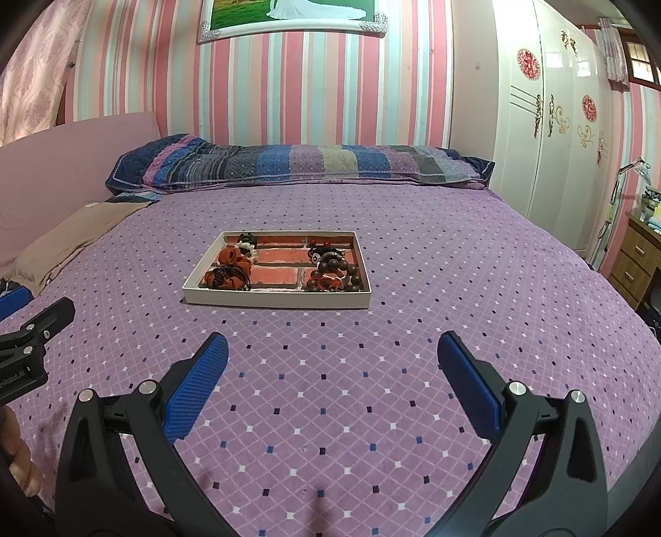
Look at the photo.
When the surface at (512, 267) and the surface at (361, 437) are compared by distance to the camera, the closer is the surface at (361, 437).
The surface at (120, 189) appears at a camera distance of 104.6cm.
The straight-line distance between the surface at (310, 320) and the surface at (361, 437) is 20.4cm.
